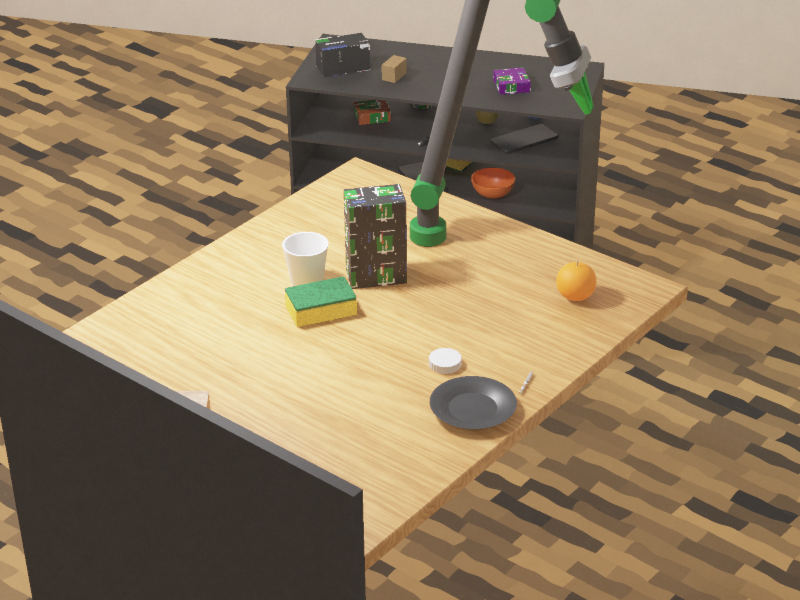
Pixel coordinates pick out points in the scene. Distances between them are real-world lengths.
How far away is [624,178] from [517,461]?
1408 mm

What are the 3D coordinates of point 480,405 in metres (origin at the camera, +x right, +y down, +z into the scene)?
(0.130, 0.170, 2.729)

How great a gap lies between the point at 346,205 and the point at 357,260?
0.333 feet

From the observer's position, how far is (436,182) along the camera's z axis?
3.075 metres

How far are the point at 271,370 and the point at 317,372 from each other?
7.7cm

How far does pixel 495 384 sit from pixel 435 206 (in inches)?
18.69

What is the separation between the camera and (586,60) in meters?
2.898

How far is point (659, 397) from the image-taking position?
4230 mm

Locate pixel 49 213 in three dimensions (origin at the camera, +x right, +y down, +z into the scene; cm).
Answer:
(-103.5, -25.6, 500.1)

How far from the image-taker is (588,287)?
2.949 metres

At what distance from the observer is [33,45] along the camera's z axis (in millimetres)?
5962

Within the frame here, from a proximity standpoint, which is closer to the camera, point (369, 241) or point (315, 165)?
point (369, 241)

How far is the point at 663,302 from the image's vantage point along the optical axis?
297.9 cm

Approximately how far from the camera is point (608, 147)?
5.307 m

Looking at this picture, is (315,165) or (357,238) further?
(315,165)

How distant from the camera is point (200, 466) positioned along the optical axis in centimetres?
255.2

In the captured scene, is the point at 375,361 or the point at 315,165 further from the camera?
the point at 315,165
